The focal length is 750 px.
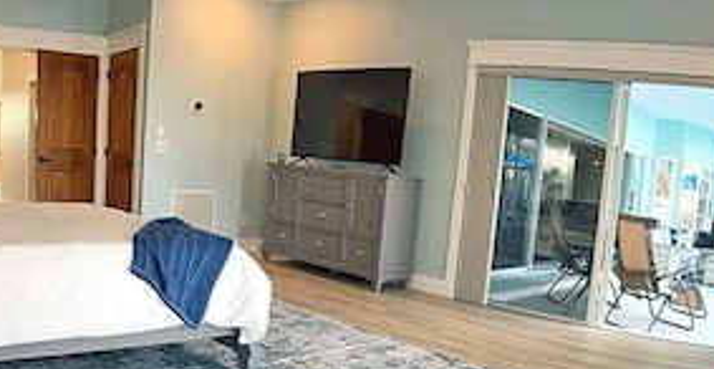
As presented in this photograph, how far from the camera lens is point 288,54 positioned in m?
8.09

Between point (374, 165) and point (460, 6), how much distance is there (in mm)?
1595

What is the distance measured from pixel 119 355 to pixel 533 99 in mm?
3713

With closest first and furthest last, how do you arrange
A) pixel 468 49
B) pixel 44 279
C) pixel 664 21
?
pixel 44 279 → pixel 664 21 → pixel 468 49

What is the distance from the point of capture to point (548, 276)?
249 inches

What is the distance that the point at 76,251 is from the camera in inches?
131

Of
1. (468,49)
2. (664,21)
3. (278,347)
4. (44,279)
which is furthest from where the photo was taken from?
(468,49)

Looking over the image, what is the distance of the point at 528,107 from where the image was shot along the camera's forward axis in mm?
6158

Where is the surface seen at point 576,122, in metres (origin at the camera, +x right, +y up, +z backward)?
(1.80, 0.51, -5.96)

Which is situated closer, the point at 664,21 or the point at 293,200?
the point at 664,21

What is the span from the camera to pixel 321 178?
690cm

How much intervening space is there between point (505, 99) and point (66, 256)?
3815 millimetres

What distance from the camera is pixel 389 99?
658 centimetres

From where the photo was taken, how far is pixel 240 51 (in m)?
7.98

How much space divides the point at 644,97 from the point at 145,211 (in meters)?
5.06

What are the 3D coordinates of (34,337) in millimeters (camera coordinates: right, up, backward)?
(-1232, -614, -3217)

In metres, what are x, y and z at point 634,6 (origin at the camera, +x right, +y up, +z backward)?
(2.04, 1.31, -5.33)

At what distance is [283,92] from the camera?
8137mm

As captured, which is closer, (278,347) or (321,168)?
(278,347)

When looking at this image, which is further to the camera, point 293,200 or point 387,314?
point 293,200

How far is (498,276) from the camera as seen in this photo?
20.3ft

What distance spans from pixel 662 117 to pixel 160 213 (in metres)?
5.64

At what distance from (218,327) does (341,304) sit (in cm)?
213
